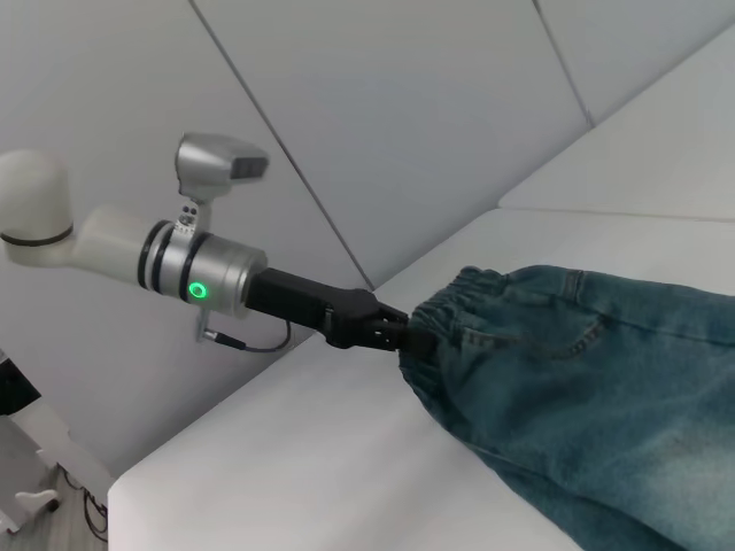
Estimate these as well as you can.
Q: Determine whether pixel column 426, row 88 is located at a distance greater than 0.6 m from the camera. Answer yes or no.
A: yes
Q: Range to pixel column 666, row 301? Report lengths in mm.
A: 490 mm
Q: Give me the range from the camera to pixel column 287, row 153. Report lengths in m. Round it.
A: 0.84 m
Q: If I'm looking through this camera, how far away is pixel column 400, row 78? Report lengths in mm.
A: 869 mm
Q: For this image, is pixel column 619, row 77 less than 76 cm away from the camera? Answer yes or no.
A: no
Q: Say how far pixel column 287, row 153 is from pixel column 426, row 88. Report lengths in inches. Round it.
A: 8 in
